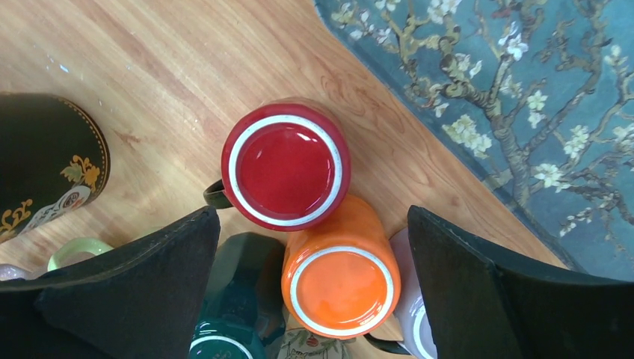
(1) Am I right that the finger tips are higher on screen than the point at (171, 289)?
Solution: yes
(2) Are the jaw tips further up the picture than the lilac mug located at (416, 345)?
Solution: yes
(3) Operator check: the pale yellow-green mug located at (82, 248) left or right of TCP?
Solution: left
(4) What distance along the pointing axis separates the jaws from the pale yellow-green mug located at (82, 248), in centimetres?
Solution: 4.4cm
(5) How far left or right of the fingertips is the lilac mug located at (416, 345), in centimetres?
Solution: 7.8cm right
